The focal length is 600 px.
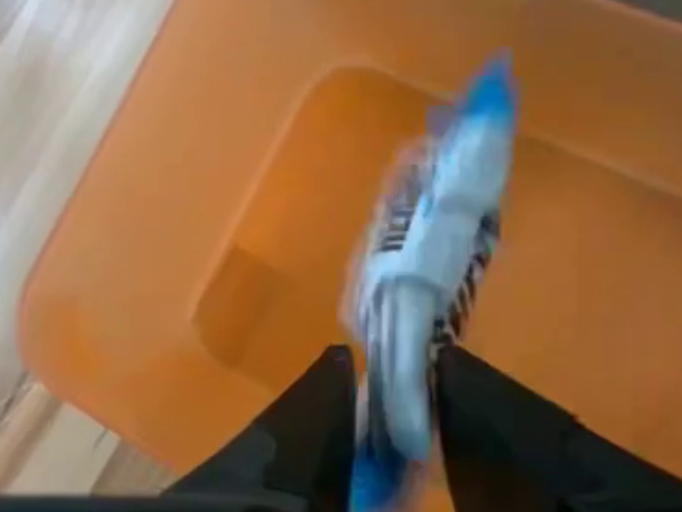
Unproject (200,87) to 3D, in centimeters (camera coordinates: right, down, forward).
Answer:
(-3.7, -4.4, 15.8)

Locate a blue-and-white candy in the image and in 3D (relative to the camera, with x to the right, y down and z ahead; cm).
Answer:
[429,244], at (1.5, -0.2, 10.1)

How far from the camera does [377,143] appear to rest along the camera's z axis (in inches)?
7.69

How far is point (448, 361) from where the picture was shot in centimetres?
9.8

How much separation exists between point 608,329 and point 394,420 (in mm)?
102

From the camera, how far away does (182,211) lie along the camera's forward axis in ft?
0.57

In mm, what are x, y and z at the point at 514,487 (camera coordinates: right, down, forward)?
(20, 26, 68)

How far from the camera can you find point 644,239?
173 mm

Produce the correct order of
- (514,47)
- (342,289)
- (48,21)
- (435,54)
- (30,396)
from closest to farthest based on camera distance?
(514,47)
(435,54)
(342,289)
(30,396)
(48,21)

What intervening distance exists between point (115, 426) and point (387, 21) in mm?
124

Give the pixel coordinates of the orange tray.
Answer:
[154, 261]

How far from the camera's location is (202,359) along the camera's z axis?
0.20m

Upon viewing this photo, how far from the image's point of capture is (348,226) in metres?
0.19

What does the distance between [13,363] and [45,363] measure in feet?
0.31

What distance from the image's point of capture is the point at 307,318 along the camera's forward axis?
193mm

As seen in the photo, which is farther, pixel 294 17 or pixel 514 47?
pixel 294 17

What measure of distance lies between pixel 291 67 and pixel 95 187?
80 mm

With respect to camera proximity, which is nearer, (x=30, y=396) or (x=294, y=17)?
(x=294, y=17)

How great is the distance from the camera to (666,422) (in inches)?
6.49
